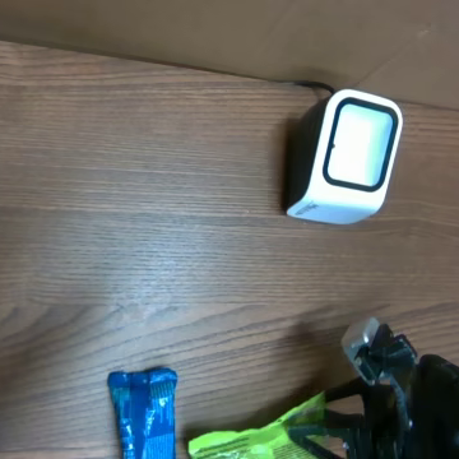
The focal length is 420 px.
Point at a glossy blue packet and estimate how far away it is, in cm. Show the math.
Location: (142, 389)
Opposite edges: (116, 413), (174, 413)
Apparent size = 174 - 116 = 58 px
True size ≈ 5.0 cm
Depth = focal length · true size / apparent size = 420 · 5.0 / 58 = 36.2 cm
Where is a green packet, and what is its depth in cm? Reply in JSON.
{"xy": [269, 435], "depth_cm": 38.7}
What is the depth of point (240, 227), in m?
0.443
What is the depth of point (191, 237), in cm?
42.7
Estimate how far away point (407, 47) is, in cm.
42.6
